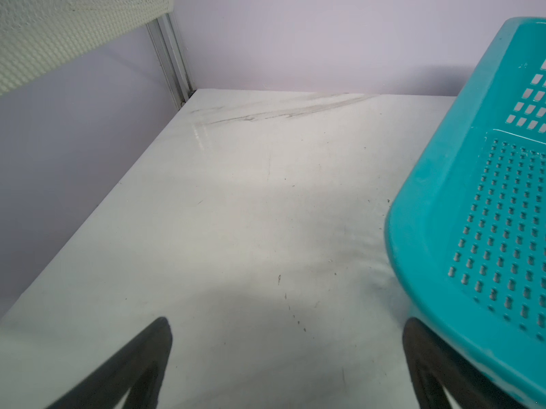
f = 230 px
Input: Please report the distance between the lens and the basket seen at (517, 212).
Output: 206 mm
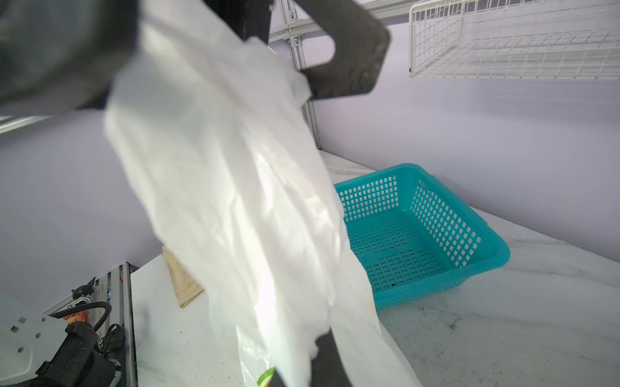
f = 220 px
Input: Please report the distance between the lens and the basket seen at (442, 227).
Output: 417 mm
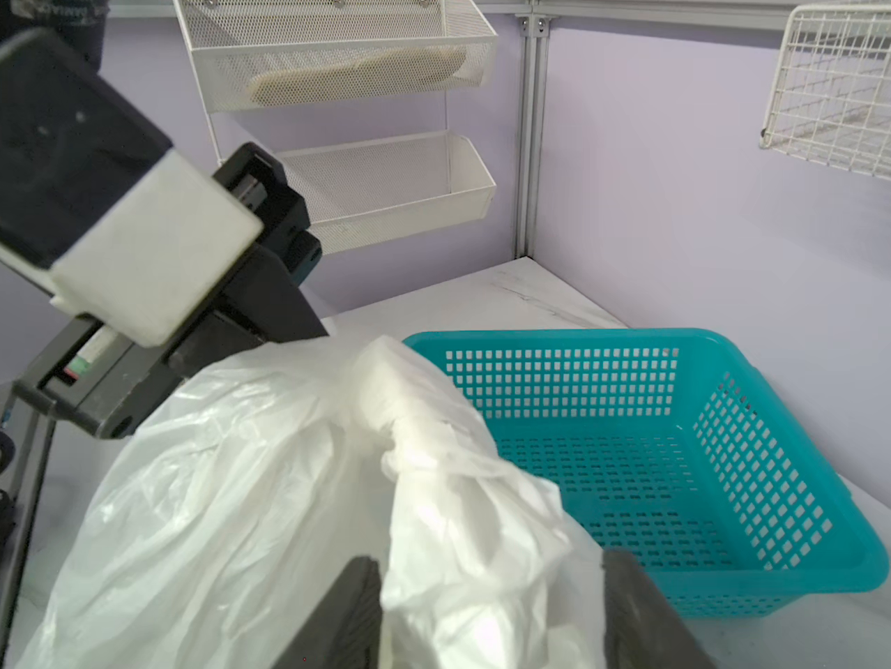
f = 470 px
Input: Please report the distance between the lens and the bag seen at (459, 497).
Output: 100 mm
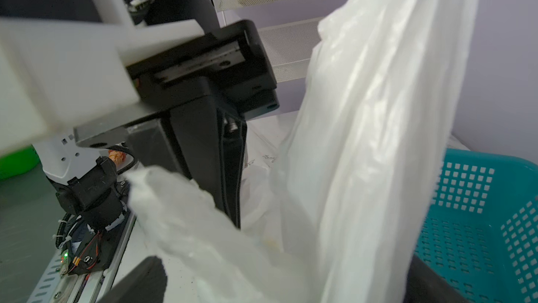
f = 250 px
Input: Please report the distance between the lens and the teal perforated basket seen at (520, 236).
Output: 333 mm
